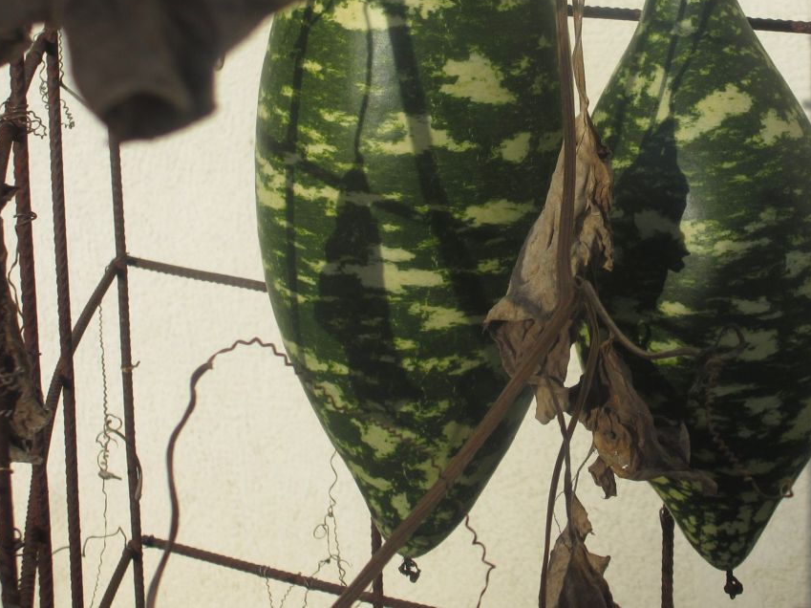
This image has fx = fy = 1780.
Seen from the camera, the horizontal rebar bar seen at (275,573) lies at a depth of 0.916 metres.
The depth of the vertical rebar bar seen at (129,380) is 0.900 metres.
